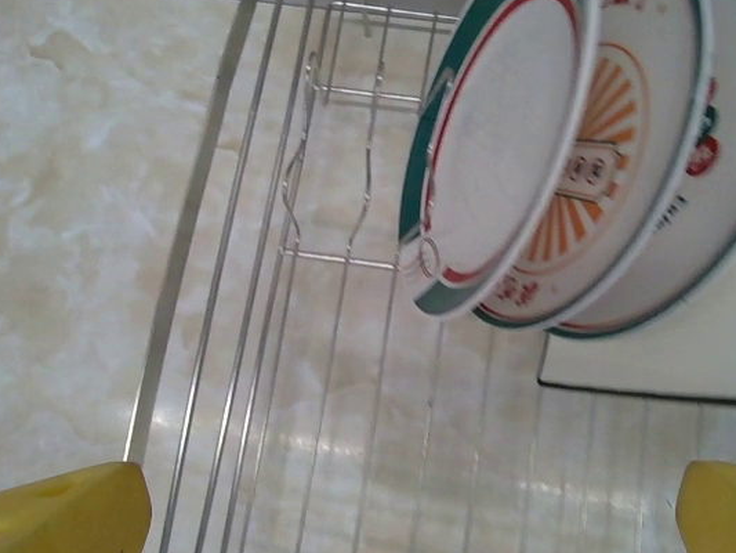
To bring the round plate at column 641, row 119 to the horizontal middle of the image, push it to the left.
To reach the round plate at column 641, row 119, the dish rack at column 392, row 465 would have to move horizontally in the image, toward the right.
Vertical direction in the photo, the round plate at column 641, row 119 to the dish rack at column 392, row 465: down.
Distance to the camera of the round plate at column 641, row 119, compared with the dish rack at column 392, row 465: closer.
